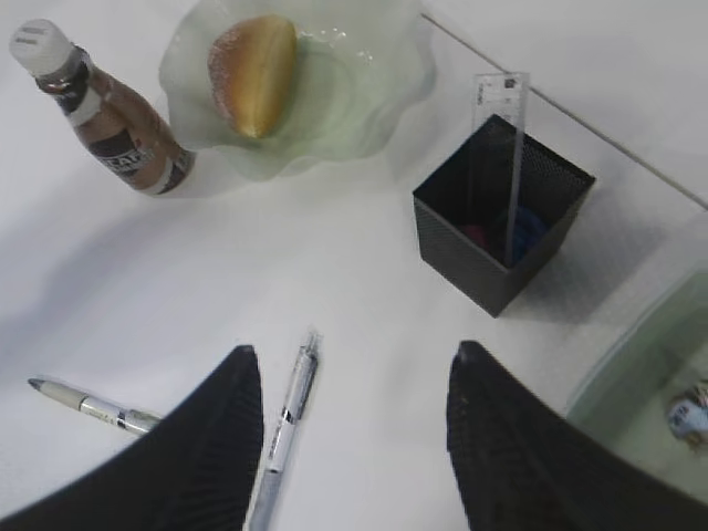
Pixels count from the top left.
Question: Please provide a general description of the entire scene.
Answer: Two dark gripper fingers extend over a white surface on which two pens are lying. Beyond them are a brown bottle with a white cap, a pale green wavy-edged bowl containing a bread-like item, and a black square holder with a clear ruler standing in it. Part of another green container is visible at the right edge.

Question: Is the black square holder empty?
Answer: No, it is not.

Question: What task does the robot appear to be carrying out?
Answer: The robot appears to be tidying items on a table, possibly by picking up the pens.

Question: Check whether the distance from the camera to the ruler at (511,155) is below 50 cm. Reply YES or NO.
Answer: YES

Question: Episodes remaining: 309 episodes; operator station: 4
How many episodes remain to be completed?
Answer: There are 309 episodes remaining.

